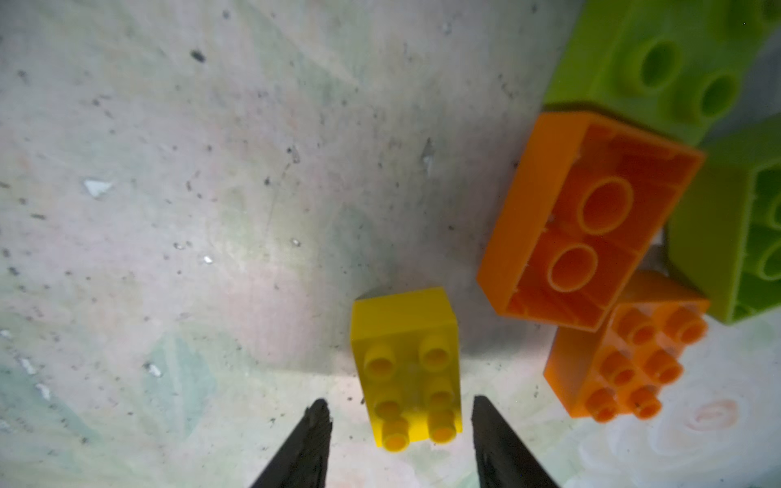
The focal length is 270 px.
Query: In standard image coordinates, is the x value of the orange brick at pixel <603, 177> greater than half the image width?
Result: yes
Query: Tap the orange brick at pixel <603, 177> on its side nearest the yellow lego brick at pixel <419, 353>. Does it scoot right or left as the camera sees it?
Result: right
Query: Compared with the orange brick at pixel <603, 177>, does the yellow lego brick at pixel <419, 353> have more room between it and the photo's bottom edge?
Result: no
